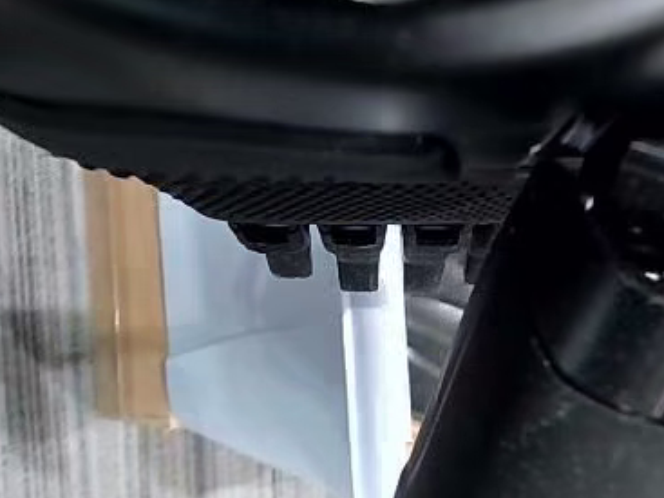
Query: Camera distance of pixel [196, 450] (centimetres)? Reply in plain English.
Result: The camera sees pixel [196, 450] at a depth of 64.1 cm.
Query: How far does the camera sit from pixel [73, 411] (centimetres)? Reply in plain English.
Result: In this image, the depth of pixel [73, 411] is roughly 56.8 cm.
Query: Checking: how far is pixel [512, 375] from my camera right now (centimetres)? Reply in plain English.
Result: The camera sees pixel [512, 375] at a depth of 7.9 cm.
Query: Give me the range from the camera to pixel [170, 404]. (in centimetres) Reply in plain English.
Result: Relative to the camera, pixel [170, 404] sits at a depth of 52.8 cm.
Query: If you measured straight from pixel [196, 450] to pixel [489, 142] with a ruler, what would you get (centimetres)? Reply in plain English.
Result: Pixel [196, 450] and pixel [489, 142] are 64.8 cm apart.
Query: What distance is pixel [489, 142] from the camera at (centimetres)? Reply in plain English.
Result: The distance between the camera and pixel [489, 142] comes out to 6.9 cm.
